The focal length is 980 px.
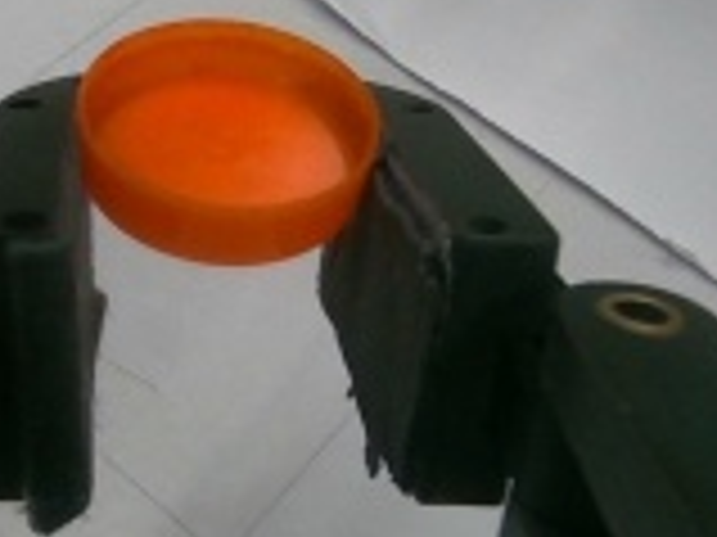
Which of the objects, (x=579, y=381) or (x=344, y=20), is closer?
(x=579, y=381)

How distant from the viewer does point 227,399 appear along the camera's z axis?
0.527 feet

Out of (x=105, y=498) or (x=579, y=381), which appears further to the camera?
(x=105, y=498)

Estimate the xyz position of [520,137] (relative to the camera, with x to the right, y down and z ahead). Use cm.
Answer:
(3.0, -2.6, 20.2)

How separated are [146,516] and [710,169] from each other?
129 millimetres

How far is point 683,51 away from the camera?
8.87 inches

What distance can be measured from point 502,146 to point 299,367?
6.5 cm

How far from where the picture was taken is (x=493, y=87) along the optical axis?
0.685ft

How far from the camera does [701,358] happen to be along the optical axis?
3.14 inches

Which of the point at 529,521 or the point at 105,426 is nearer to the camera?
the point at 529,521

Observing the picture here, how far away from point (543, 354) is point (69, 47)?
5.73 inches

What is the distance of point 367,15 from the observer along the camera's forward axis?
0.215 metres

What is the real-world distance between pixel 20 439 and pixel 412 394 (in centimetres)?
3.5

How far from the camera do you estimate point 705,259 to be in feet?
0.637

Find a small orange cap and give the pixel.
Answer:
(232,137)

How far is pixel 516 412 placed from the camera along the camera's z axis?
0.090 m

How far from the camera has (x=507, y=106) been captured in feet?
0.678

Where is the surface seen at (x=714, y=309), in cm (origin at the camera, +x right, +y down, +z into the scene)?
(6.1, 0.7, 19.0)
